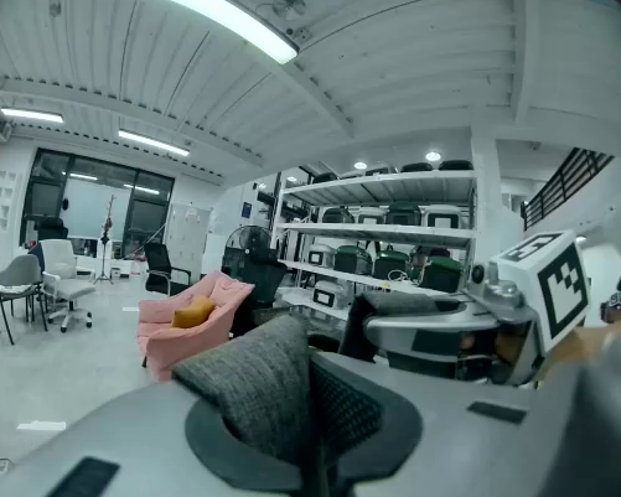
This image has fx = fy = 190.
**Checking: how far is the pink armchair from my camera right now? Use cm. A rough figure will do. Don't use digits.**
One hundred two centimetres.

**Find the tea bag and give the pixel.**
Tea bag not visible.

